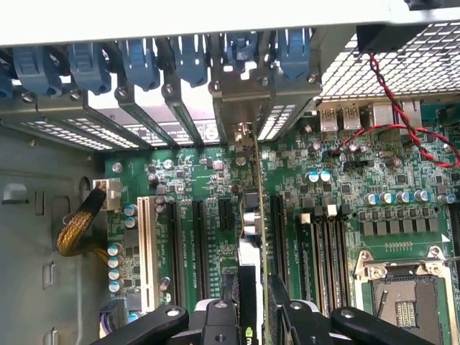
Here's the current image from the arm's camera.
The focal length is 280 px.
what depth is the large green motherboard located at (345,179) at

About 228mm

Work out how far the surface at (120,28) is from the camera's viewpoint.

About 79mm

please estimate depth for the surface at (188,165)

About 229mm

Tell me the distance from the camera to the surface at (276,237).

About 223mm

